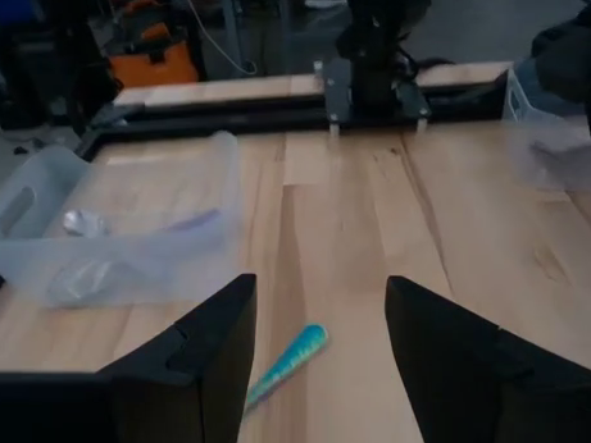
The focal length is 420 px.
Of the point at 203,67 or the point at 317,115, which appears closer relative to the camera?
the point at 317,115

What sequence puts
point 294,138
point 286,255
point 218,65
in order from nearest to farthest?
point 286,255
point 294,138
point 218,65

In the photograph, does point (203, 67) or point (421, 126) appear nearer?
point (421, 126)

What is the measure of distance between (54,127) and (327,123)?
2.679 m

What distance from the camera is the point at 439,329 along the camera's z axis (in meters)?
0.077

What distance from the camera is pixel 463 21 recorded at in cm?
336.7

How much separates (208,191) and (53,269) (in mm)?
182

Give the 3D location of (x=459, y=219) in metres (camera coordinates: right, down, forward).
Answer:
(0.152, -0.002, 0.387)

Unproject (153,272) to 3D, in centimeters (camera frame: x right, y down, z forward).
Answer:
(-11.0, 3.9, 31.9)

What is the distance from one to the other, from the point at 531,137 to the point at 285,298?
28.9 centimetres

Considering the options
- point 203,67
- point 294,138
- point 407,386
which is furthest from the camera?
point 203,67

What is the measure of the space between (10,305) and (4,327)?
0.93 inches

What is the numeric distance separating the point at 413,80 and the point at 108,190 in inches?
16.24

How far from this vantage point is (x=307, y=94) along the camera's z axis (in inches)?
23.21

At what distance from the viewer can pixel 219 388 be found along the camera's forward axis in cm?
6.7

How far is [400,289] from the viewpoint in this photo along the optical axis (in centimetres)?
9.6

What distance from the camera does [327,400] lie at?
0.265 m

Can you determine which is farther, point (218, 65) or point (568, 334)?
point (218, 65)

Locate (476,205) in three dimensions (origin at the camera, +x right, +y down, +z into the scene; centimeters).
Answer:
(17.4, -1.5, 40.1)

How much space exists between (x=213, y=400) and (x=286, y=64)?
116.52 inches

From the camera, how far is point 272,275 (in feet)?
1.153

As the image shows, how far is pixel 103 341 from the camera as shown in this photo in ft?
1.030

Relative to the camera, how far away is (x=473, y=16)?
11.268 ft
